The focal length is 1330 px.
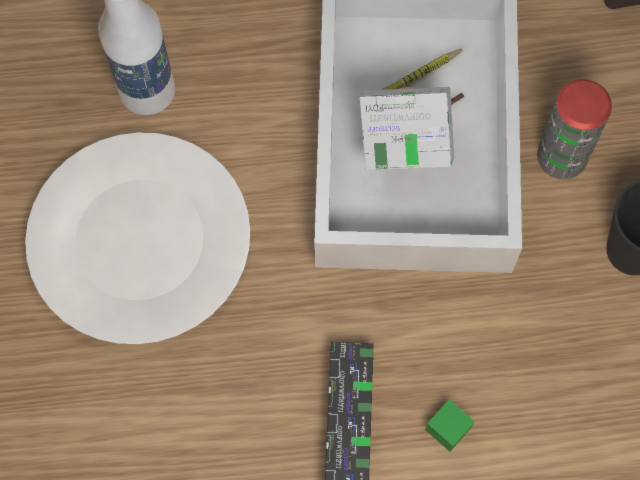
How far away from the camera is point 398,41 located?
143.9cm

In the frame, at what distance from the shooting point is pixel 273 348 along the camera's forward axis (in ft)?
4.359

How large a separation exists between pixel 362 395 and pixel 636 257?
29.5cm

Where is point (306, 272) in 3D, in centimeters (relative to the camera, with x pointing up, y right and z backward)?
(-3.3, -1.4, -135.5)

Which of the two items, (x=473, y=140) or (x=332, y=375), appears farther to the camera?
(x=473, y=140)

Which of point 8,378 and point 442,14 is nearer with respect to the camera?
point 8,378

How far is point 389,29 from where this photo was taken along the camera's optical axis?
144.4 centimetres

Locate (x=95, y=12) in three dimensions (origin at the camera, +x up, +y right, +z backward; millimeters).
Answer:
(249, -245, -1456)

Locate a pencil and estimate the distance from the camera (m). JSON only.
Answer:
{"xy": [424, 70], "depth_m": 1.416}

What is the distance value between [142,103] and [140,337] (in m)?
0.249

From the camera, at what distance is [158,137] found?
1.390 m

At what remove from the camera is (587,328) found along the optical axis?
52.50 inches

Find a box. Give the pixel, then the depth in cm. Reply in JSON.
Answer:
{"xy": [407, 128], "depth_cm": 129.2}

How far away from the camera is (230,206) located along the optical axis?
1366 mm

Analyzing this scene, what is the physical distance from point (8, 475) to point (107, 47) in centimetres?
42.5

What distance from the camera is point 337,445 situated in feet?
4.123

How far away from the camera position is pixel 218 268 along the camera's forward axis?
1345 mm

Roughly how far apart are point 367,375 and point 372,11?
40.8cm

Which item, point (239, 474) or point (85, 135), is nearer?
point (239, 474)
